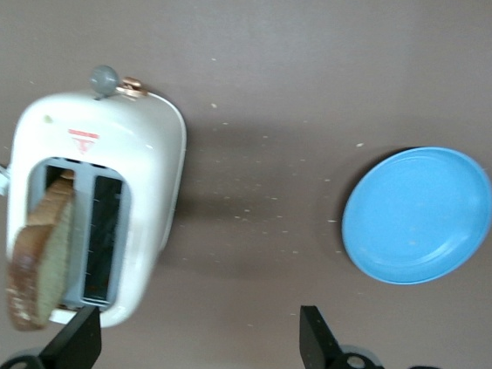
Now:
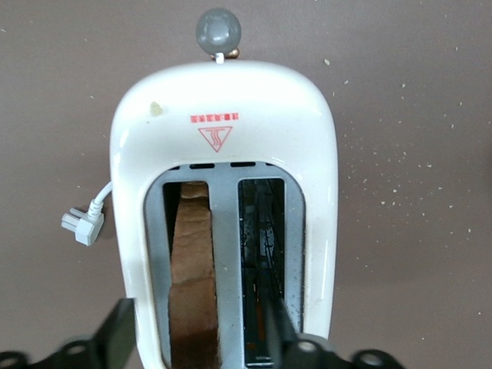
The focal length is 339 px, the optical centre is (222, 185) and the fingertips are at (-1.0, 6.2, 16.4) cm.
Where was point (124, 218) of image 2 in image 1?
[15, 180]
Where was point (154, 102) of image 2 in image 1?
[47, 115]
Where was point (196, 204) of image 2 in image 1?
[67, 183]
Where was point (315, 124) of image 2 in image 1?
[146, 153]
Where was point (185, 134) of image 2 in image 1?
[63, 139]
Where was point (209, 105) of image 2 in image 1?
[81, 125]
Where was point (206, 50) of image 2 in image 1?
[94, 87]
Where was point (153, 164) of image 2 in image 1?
[41, 152]
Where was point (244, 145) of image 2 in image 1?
[99, 155]
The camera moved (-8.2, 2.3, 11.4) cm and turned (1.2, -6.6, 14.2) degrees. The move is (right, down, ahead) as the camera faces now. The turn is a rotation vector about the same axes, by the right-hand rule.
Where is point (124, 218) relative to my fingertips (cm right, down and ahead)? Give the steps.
Same point in image 1: (15, 180)
Lens distortion: small
With the camera's turn undone = (15, 180) rotated by (-1.2, 6.6, -14.2) degrees = (70, 230)
Shift in x = 70 − 124 = -54 px
Pixels from centre = 70 − 222 = -152 px
Depth = (focal length × move right − pixels from centre × move ahead) / shift = (339 × (-8.2) − (-152) × 11.4) / (-54) = (-2779.8 − (-1732.8)) / (-54) = -1047 / (-54) = 19.4 cm
Right of the camera = (x − centre x) × depth / focal length = (124 − 222) × 19.4 / 339 = -5.6 cm
Down from the camera = (y − centre y) × depth / focal length = (218 − 185) × 19.4 / 339 = 1.9 cm
Offset = (right, down, depth) − fingertips = (-5.6, 1.9, 19.4) − (-1.0, 6.2, 16.4) = (-4.6, -4.3, 3.0) cm
Is that point where the fingertips would close? no
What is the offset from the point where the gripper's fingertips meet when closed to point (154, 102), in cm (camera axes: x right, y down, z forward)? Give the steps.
Same point in image 1: (47, 115)
Lens distortion: small
With the camera's turn undone = (47, 115) rotated by (-1.2, 6.6, -14.2) degrees = (84, 164)
Shift in x = 84 − 154 = -70 px
Pixels from centre = 84 − 222 = -138 px
Depth = (focal length × move right − pixels from centre × move ahead) / shift = (339 × (-8.2) − (-138) × 11.4) / (-70) = (-2779.8 − (-1573.2)) / (-70) = -1206.6 / (-70) = 17.2 cm
Right of the camera = (x − centre x) × depth / focal length = (154 − 222) × 17.2 / 339 = -3.5 cm
Down from the camera = (y − centre y) × depth / focal length = (102 − 185) × 17.2 / 339 = -4.2 cm
Offset = (right, down, depth) − fingertips = (-3.5, -4.2, 17.2) − (-1.0, 6.2, 16.4) = (-2.5, -10.4, 0.8) cm
Is that point where the fingertips would close? no
